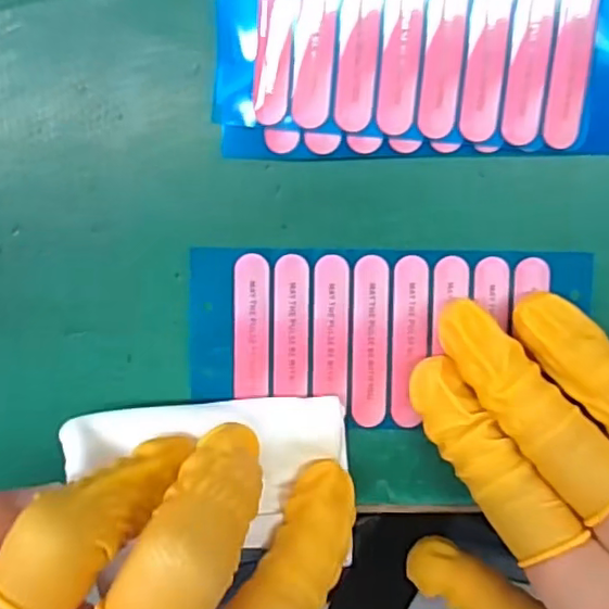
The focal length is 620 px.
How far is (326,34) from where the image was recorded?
16.0cm

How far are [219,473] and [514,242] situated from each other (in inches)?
4.12

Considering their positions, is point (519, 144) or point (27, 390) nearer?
point (519, 144)

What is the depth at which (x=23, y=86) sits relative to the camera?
17.4cm

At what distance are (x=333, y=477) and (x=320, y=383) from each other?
0.088ft

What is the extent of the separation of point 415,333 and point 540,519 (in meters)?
0.057

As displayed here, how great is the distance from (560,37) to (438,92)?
36 mm

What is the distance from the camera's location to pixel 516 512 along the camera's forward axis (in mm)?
173

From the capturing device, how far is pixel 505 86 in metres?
0.166

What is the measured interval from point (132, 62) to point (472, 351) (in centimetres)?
12.6

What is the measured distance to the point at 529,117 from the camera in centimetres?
16.9

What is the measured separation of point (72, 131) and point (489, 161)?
4.78 inches

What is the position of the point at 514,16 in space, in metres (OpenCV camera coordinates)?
(0.057, -0.078, 0.160)

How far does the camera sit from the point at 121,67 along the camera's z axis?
0.569 ft

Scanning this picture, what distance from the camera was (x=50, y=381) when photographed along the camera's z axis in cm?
19.3

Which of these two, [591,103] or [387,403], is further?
[387,403]

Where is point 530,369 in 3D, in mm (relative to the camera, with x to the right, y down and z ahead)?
(62, 17, 175)

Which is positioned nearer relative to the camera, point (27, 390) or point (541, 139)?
point (541, 139)

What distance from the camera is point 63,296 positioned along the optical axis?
0.189 meters

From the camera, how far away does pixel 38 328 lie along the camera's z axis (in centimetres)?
19.0

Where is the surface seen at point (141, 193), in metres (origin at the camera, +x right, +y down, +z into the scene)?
(-0.048, -0.033, 0.182)
